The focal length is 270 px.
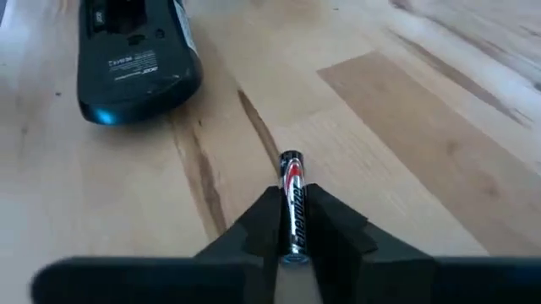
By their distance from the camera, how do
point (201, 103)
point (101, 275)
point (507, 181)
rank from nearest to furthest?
point (101, 275) < point (507, 181) < point (201, 103)

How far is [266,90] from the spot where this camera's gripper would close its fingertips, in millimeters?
54

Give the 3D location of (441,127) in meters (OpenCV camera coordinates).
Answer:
(0.071, -0.011, 0.113)

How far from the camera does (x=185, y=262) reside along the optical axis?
3.5 cm

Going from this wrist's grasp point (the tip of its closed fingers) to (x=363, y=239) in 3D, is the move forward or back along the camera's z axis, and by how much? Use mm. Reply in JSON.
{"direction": "back", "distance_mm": 46}

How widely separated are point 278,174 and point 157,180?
46 millimetres

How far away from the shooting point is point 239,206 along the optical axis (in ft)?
0.306

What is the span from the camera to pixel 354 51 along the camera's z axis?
0.477 feet

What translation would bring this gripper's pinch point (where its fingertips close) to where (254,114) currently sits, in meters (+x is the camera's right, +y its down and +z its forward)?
(-0.017, -0.035, 0.012)

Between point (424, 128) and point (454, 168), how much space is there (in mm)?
20

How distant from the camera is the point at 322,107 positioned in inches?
4.84

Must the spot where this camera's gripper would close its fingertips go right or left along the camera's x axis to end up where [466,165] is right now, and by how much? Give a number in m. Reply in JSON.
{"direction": "right", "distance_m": 0.063}

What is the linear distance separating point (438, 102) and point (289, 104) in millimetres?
66

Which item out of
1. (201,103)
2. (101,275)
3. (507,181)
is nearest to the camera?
(101,275)

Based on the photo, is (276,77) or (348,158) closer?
(348,158)

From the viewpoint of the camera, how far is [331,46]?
0.149m

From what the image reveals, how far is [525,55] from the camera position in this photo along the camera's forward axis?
137 millimetres

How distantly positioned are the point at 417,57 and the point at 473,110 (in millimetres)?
41

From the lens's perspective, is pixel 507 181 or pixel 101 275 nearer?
pixel 101 275

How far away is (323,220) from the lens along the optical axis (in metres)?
0.080

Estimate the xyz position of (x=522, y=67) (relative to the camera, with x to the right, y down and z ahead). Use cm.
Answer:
(12.3, -4.1, 13.2)

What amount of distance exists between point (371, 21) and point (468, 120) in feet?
0.269

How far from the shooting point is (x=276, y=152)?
108 mm

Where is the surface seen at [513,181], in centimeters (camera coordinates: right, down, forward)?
(8.7, 1.0, 9.7)

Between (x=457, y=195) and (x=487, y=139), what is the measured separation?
3.2 centimetres

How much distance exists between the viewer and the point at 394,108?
4.74 inches
